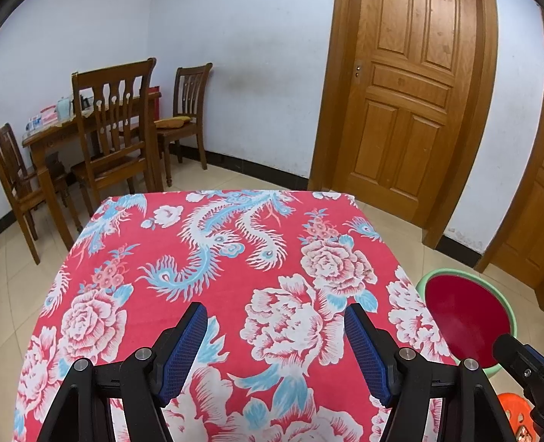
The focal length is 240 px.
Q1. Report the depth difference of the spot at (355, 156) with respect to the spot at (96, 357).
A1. 55.2 in more distance.

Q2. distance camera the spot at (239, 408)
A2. Close to 6.5 in.

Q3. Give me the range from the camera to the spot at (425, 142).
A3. I'd estimate 48.9 in.

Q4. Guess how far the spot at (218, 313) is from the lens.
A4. The depth is 10.0 in.

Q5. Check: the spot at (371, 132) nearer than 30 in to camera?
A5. No

